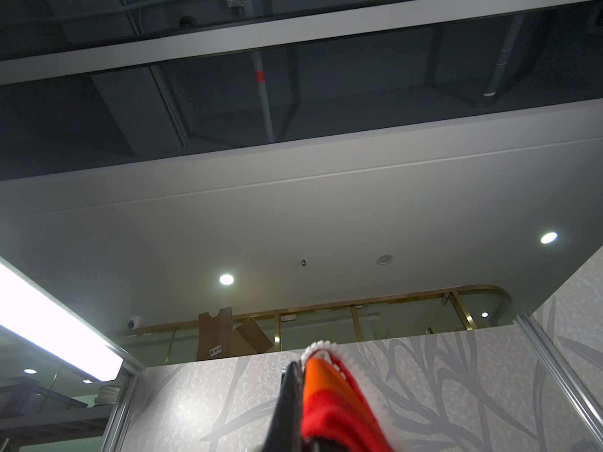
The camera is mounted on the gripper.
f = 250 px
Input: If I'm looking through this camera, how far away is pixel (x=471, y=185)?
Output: 1760 mm
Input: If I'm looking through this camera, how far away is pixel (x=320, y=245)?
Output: 2042 mm
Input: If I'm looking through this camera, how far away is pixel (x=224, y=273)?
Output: 2173 mm
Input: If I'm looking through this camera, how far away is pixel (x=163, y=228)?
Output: 1799 mm
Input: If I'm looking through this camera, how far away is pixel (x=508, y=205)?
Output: 1915 mm
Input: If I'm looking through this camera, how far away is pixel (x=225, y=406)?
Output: 608 mm
